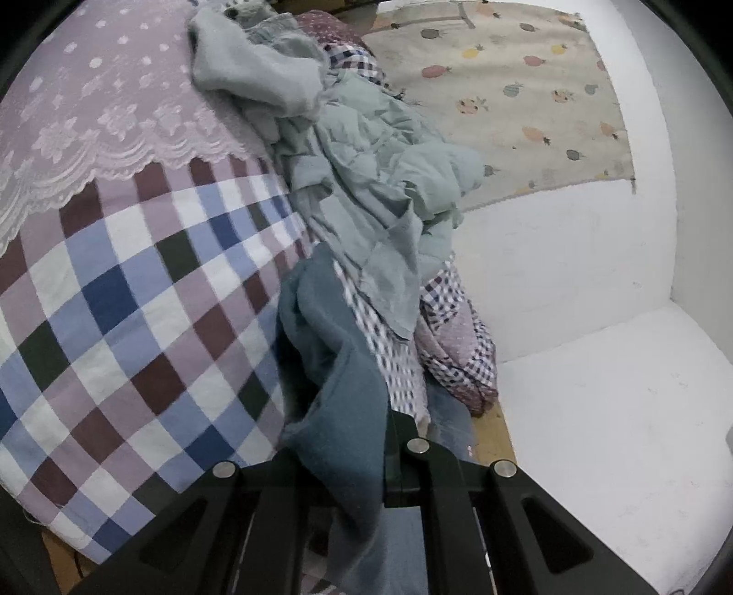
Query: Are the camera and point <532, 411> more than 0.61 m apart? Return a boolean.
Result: True
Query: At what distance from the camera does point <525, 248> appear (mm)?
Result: Around 1361 mm.
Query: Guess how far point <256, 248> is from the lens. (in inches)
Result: Around 7.5 in.
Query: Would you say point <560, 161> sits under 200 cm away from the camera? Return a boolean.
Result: True
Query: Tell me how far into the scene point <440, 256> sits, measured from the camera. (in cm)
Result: Around 69.7 cm.
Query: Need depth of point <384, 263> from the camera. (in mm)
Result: Around 571 mm.
